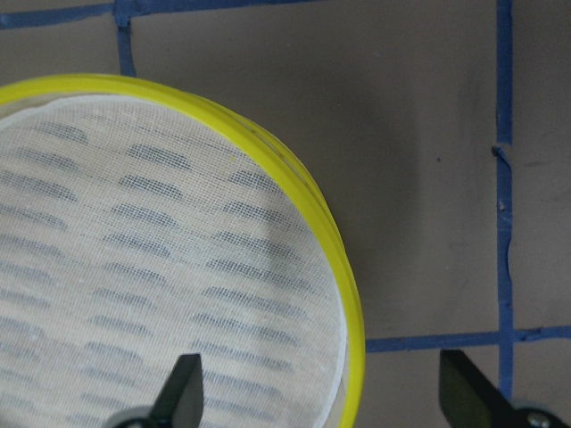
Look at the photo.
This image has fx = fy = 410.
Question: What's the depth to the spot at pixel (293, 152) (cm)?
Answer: 27.4 cm

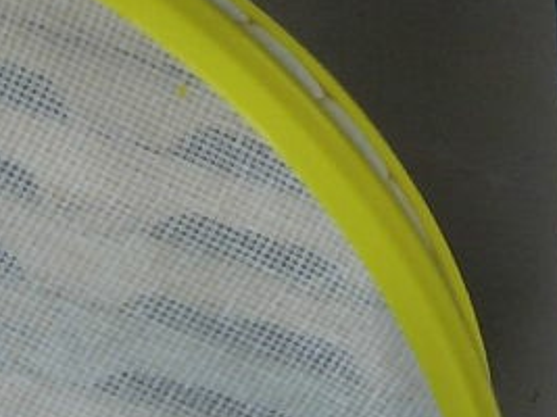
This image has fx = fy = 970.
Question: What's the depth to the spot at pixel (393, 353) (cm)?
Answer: 15.5 cm

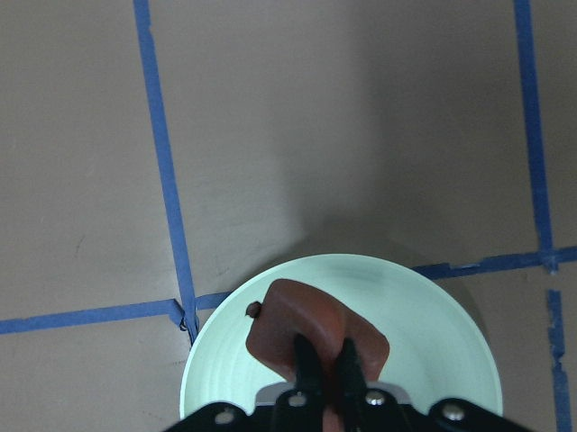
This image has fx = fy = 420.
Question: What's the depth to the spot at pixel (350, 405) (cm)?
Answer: 11.4 cm

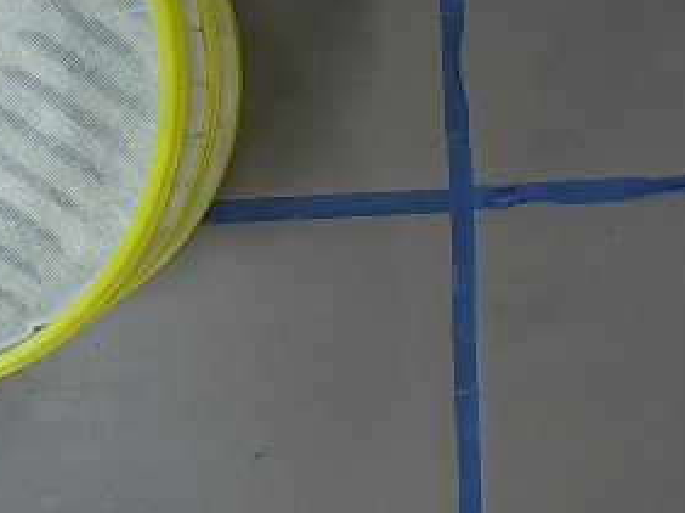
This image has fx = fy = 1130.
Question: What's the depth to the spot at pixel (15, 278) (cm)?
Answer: 40.0 cm

